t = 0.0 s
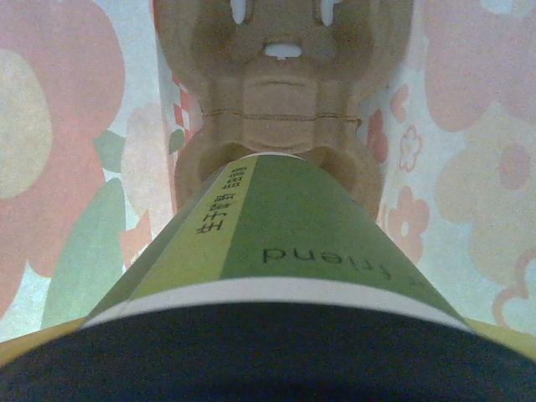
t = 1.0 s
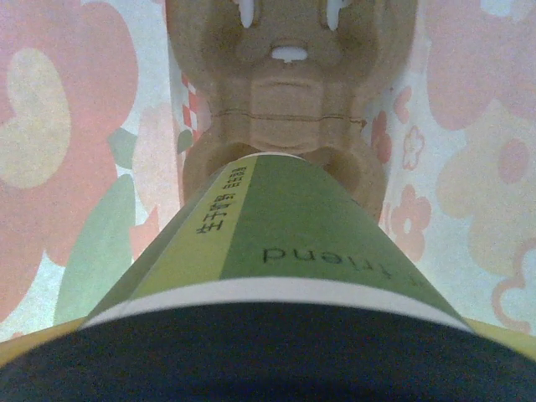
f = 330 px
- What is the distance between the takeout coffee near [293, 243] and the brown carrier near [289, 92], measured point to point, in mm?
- 91 mm
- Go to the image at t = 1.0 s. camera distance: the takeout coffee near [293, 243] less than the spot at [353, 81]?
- yep
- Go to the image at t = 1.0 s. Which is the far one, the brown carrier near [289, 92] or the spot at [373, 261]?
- the brown carrier near [289, 92]
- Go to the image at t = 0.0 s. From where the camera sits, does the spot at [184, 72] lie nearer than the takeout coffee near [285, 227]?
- nope
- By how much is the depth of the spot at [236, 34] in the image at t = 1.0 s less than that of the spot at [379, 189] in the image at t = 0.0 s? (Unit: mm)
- 34 mm
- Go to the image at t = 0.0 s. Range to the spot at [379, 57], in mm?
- 144 mm
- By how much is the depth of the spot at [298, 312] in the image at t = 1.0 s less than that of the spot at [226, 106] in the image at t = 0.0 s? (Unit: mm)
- 106 mm
